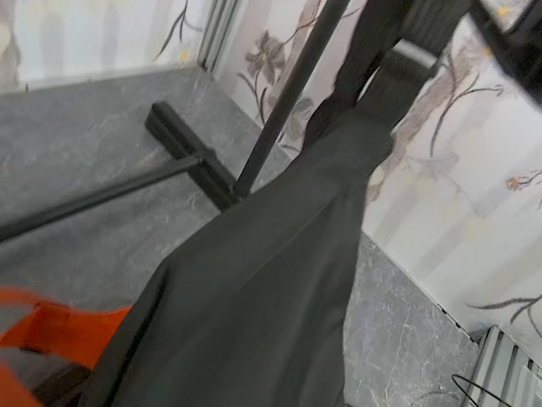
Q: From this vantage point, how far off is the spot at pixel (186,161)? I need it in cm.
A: ~58.2 cm
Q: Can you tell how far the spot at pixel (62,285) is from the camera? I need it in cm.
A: ~43.1 cm
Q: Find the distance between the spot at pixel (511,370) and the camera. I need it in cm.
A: ~64.8 cm
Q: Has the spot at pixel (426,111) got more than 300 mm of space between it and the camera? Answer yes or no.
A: yes
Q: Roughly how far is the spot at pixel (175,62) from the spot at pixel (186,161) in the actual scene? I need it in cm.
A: ~31.4 cm
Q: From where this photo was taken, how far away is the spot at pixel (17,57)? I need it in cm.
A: ~58.3 cm
